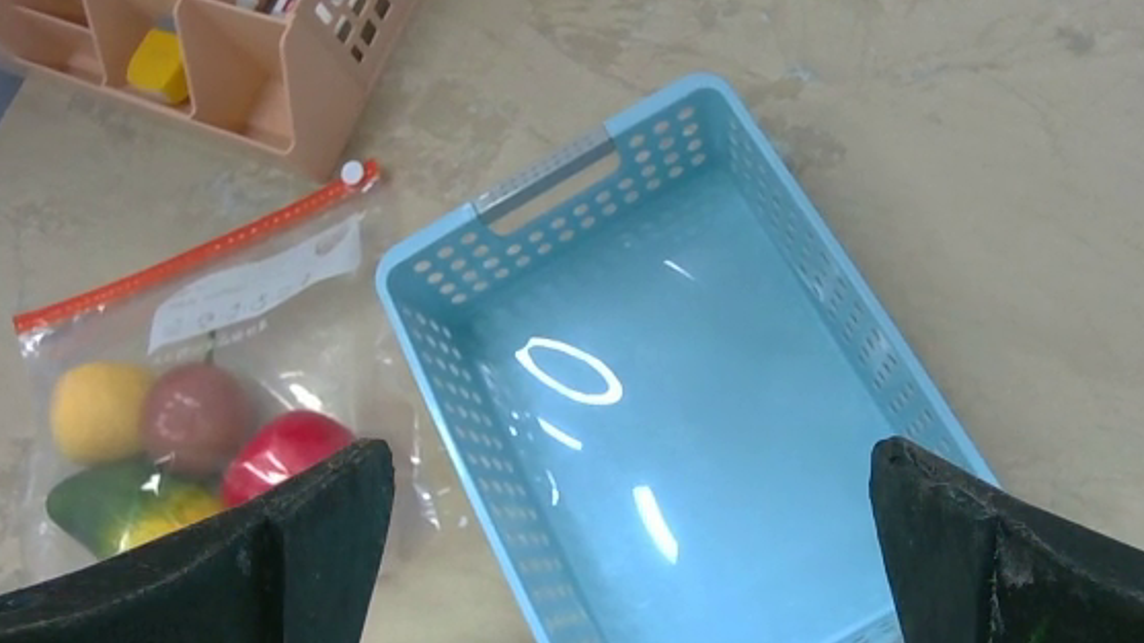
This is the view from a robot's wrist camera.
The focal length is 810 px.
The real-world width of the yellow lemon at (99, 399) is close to 4.8 cm.
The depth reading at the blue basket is 46.4 cm.
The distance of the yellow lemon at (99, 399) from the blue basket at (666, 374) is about 33.1 cm.
